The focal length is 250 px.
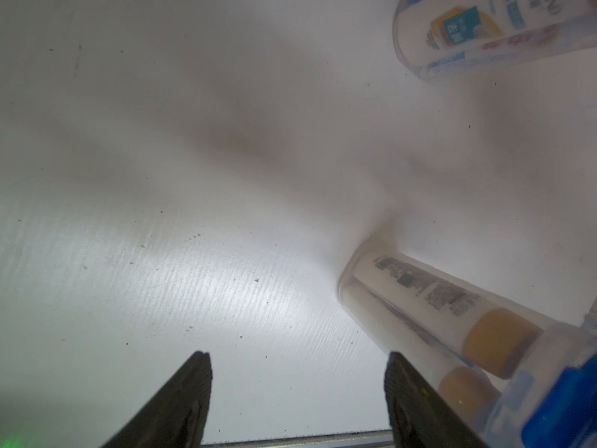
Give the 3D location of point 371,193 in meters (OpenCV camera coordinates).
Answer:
(0.062, -0.024, 0.212)

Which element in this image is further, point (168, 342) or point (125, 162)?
point (168, 342)

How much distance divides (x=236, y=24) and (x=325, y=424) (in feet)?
1.073

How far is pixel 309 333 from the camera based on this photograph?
0.219 metres

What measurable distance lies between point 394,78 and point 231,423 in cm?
29.2

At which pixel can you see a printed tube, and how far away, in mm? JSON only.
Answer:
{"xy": [475, 27], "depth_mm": 143}

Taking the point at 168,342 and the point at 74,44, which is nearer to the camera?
the point at 74,44

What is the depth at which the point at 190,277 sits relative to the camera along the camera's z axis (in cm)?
16.6

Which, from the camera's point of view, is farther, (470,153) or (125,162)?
(470,153)

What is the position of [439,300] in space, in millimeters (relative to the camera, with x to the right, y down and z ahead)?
(88, 45, 155)

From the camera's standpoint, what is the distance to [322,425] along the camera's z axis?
25.6cm

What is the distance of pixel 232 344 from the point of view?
7.50 inches

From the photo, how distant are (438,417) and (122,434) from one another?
79mm

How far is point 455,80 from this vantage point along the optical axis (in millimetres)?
222

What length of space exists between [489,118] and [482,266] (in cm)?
16.4

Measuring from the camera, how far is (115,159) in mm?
135

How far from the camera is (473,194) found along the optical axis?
0.886 ft

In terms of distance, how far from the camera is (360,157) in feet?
0.653
